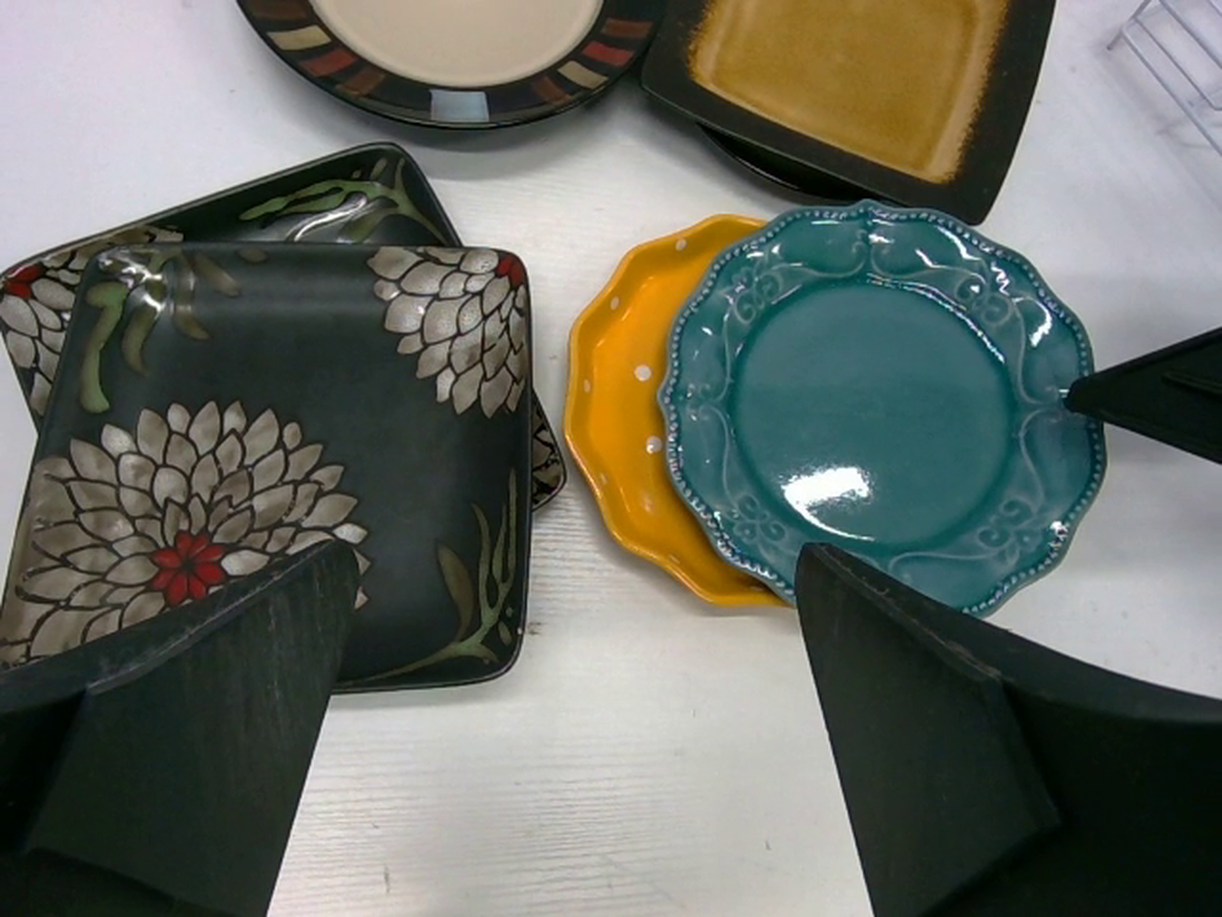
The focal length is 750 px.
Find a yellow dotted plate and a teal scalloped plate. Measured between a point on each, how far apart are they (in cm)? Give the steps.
Yellow dotted plate: pixel (621, 383), depth ≈ 35.7 cm
Teal scalloped plate: pixel (883, 402), depth ≈ 36.1 cm
Difference in the image plane ≈ 12.7 cm
Depth difference = 36.1 - 35.7 = 0.4 cm
Straight-line distance = sqrt(difference in the image plane^2 + depth difference^2) = sqrt(12.7^2 + 0.4^2) = 12.7 cm
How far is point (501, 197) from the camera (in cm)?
37.9
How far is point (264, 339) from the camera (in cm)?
32.6
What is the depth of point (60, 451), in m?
0.294
